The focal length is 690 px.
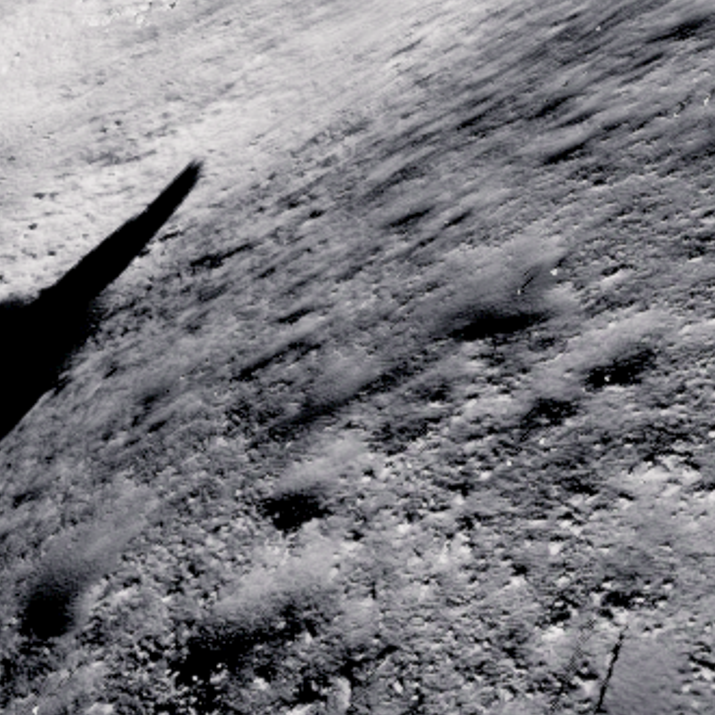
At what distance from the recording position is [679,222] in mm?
4656

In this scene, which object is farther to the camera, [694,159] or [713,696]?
[694,159]

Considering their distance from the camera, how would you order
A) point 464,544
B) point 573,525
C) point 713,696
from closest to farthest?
point 713,696
point 573,525
point 464,544

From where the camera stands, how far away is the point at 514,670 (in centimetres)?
284

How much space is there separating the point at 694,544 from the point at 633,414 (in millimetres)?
902

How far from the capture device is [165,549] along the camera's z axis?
5457 mm

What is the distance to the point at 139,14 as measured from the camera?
57531mm

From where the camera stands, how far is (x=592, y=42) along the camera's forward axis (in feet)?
33.4

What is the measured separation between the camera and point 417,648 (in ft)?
10.7

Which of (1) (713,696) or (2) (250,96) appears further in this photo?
(2) (250,96)

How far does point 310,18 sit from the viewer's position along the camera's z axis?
1394 inches

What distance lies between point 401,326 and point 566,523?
3249 mm

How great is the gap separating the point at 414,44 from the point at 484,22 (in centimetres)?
496

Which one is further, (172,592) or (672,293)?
(172,592)

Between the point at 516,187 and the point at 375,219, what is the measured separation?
3015 mm

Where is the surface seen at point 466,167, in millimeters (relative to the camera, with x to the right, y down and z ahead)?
(1491, -2542, 9032)

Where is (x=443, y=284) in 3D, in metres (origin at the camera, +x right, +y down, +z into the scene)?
(0.83, -0.69, 6.45)

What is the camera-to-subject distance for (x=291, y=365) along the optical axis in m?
7.27

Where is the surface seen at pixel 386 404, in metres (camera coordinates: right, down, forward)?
(0.24, 0.33, 5.14)

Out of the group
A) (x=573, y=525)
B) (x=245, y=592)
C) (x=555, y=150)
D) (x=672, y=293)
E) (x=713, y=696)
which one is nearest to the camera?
(x=713, y=696)

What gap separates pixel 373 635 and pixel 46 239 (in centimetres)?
3434

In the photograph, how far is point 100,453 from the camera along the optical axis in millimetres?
8918

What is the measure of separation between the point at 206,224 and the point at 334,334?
54.1ft
